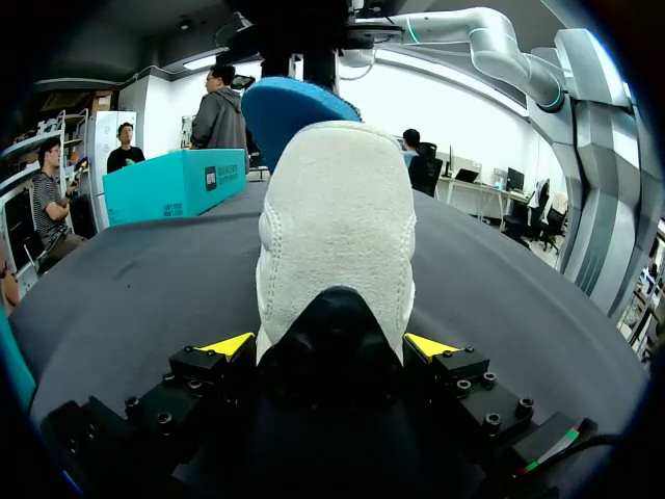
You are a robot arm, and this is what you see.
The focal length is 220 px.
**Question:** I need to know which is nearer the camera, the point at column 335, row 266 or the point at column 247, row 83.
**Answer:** the point at column 335, row 266

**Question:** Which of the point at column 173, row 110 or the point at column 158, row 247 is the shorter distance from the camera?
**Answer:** the point at column 158, row 247

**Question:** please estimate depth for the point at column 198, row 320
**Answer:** ~5.5 inches

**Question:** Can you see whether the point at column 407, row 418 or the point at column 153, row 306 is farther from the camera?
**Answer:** the point at column 153, row 306

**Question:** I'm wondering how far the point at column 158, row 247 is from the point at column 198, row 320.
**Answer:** ~7.8 inches

